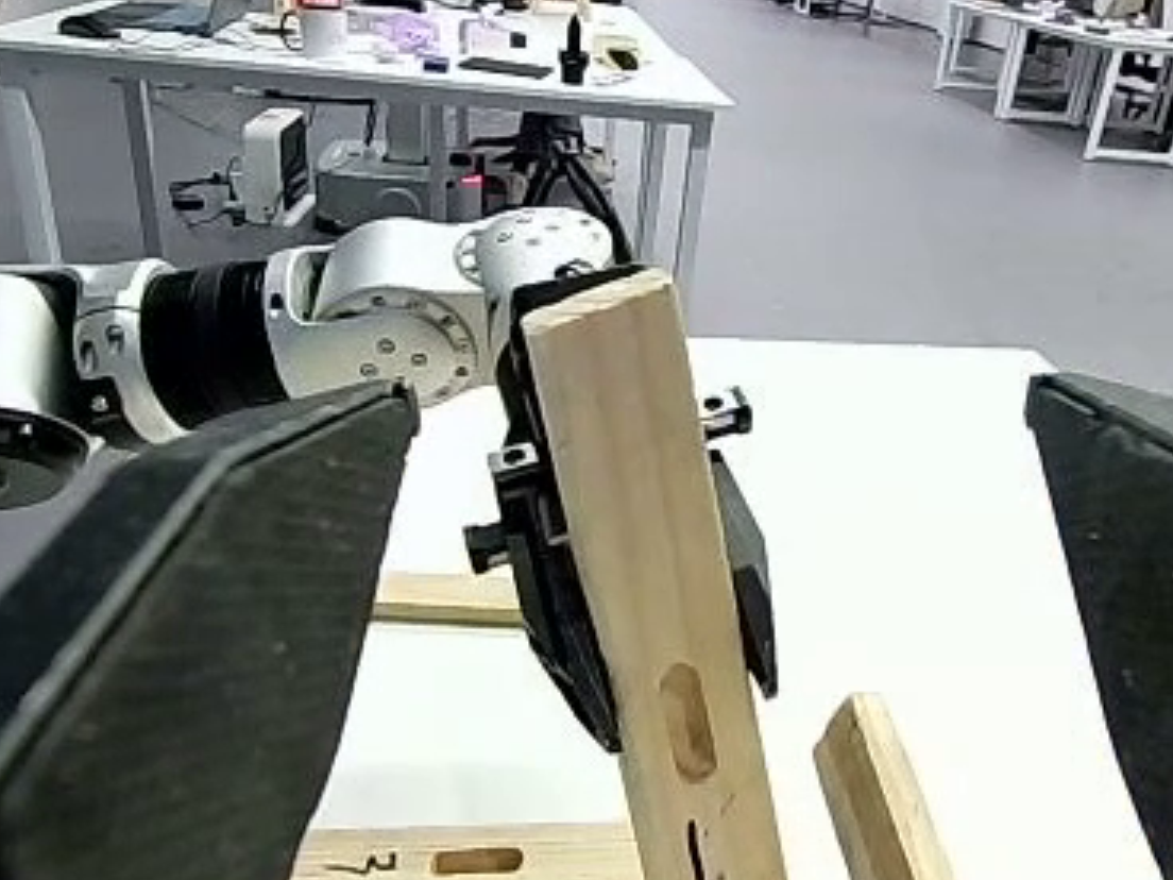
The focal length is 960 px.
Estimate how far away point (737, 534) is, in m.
0.251
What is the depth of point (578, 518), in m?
0.207
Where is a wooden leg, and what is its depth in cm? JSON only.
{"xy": [610, 355], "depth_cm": 20.1}
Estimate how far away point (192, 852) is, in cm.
6.5
